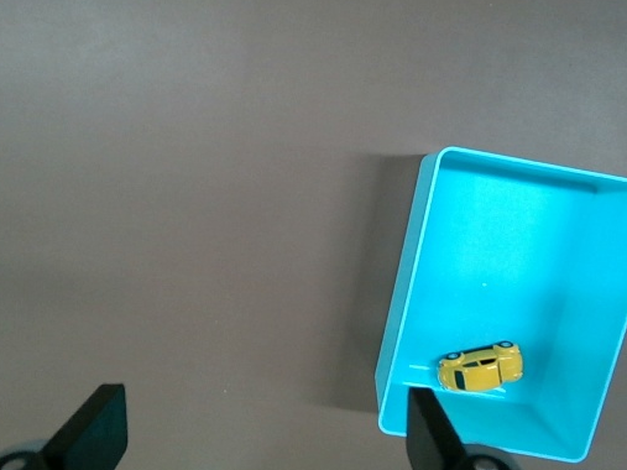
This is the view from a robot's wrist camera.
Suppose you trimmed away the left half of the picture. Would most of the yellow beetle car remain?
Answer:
yes
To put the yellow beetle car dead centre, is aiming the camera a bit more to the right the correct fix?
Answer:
yes
